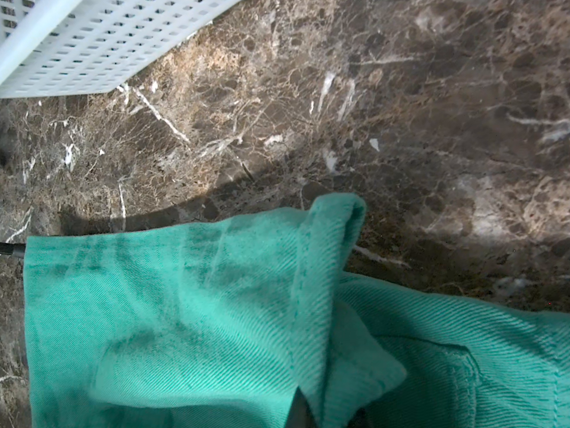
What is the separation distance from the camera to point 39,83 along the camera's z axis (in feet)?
0.796

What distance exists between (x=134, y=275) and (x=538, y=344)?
0.231m

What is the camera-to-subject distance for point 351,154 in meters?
0.194

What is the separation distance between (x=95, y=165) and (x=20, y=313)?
26.8cm

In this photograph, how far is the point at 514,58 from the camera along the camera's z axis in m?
0.140

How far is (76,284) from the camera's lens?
10.53 inches

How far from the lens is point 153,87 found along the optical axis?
0.298 meters

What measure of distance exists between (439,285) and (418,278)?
0.040 feet

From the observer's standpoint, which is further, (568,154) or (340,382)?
(568,154)

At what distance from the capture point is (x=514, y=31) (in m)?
0.139

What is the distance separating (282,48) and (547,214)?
0.607 ft

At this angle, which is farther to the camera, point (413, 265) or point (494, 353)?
point (413, 265)

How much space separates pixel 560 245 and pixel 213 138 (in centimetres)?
23.8

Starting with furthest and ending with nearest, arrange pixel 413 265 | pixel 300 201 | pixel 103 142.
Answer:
pixel 103 142, pixel 300 201, pixel 413 265

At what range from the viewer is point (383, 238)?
186 millimetres

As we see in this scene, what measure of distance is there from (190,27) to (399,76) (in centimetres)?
15.3

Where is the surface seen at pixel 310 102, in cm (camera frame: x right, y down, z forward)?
(1.8, -6.9, 20.8)

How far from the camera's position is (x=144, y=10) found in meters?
0.191

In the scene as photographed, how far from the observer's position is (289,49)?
0.705 feet

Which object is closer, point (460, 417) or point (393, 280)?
point (460, 417)

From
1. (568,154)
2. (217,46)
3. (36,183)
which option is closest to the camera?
(568,154)

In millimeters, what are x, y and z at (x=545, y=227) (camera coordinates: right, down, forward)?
(127, 6, 138)

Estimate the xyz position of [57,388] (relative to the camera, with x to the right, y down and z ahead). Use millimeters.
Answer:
(-188, 136, 290)
